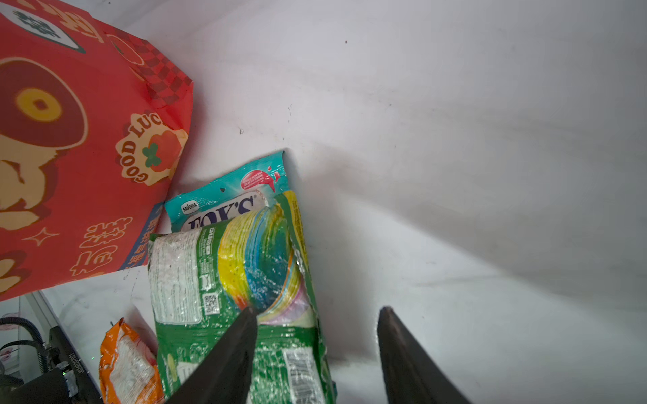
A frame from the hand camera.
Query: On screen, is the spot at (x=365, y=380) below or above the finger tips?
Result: below
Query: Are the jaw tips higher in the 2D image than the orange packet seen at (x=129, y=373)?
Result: yes
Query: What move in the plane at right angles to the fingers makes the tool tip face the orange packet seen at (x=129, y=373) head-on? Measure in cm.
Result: 21.1 left and 19.5 down
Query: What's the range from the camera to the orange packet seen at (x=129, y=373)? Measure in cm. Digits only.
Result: 25.4
